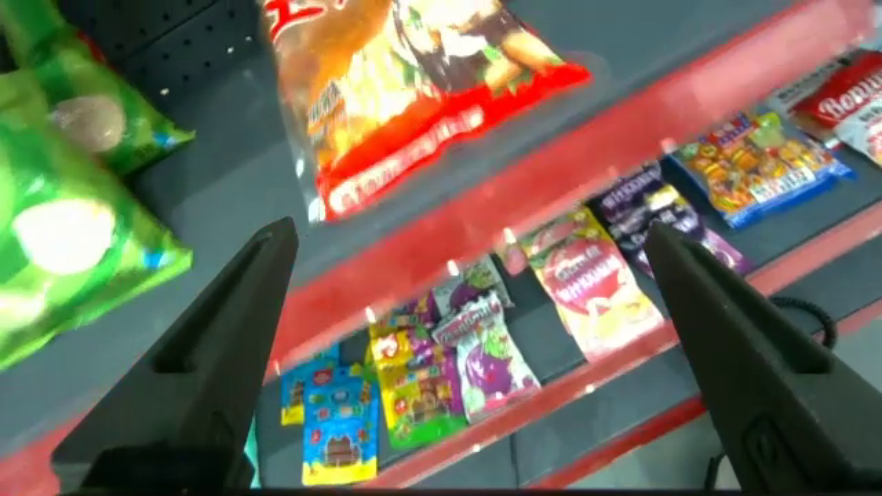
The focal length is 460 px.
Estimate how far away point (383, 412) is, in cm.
64.2
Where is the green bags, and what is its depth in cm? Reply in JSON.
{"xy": [69, 234], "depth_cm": 29.3}
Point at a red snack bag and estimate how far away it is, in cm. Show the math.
Position in the image: (414, 83)
Edge pixels: (290, 111), (544, 44)
Size in pixels = sqrt((544 - 290)^2 + (111 - 44)^2) = 263 px
Physical size: about 15.6 cm
Depth = focal length * physical size / size in pixels = 460 * 15.6 / 263 = 27.3 cm
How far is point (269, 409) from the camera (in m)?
0.705
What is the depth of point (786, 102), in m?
0.646
